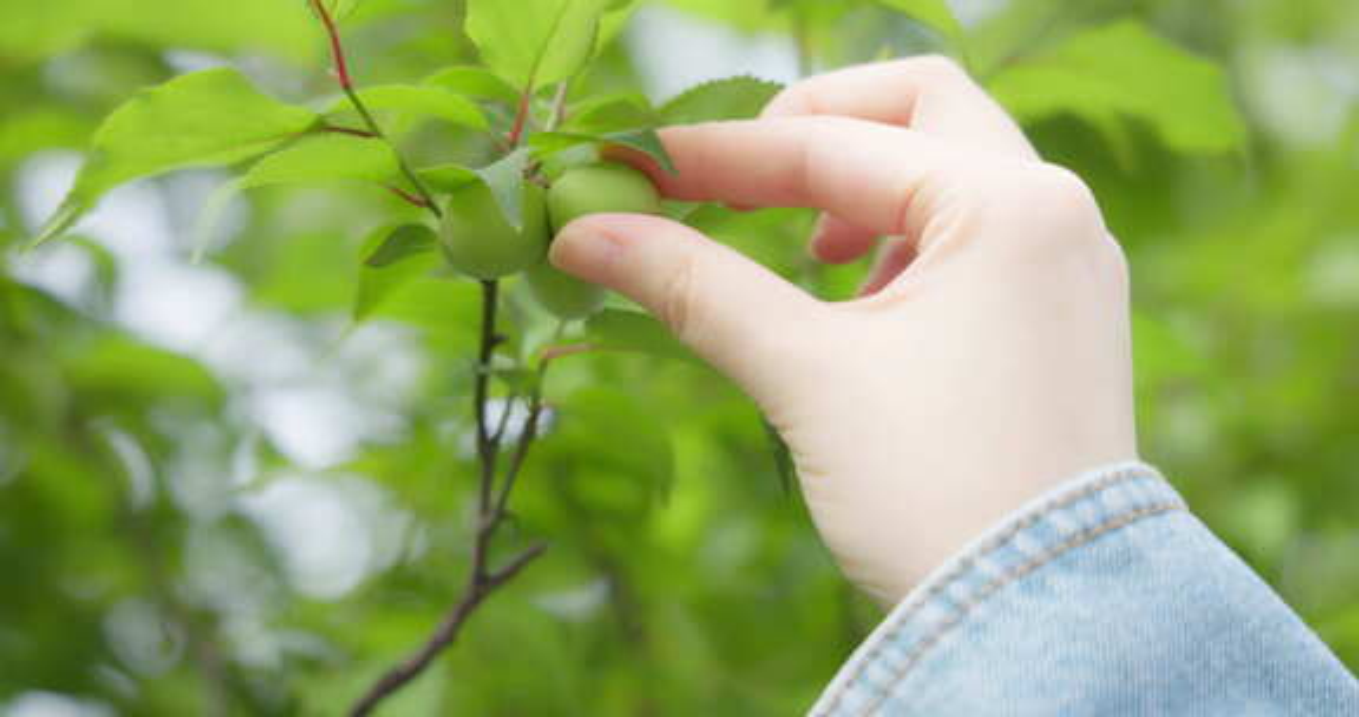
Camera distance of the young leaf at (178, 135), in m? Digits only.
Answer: 0.361
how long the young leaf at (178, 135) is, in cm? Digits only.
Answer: 5.6
